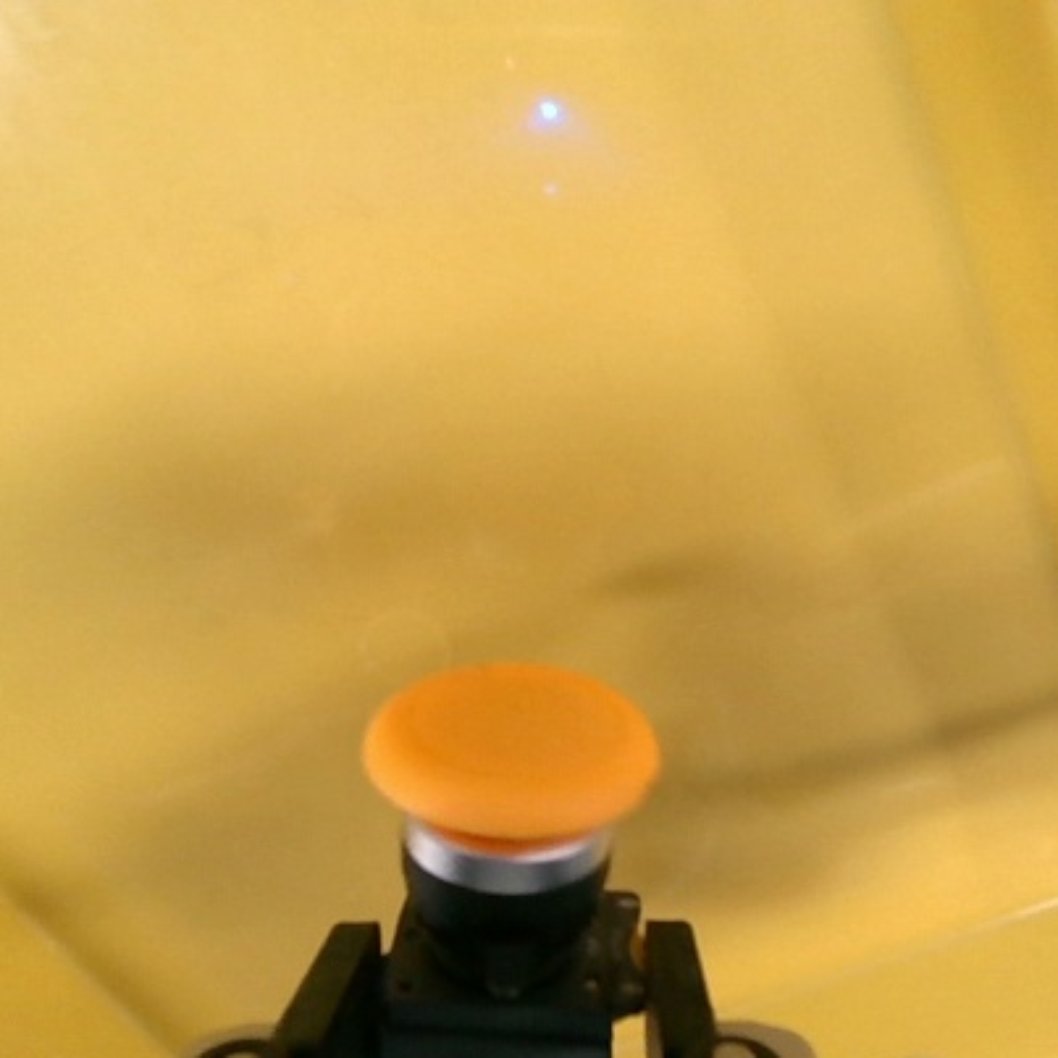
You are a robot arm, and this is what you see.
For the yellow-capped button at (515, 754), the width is 4cm.
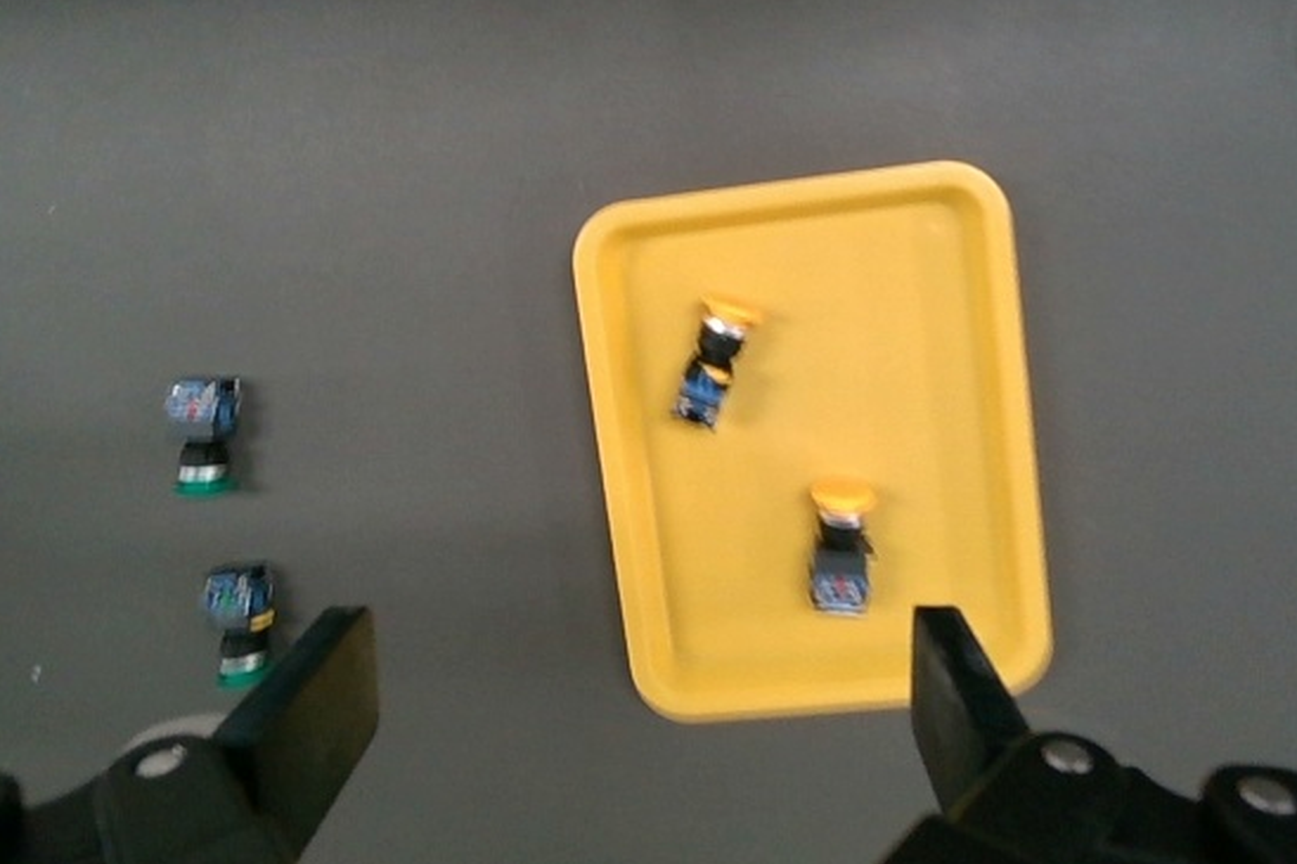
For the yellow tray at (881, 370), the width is 27cm.
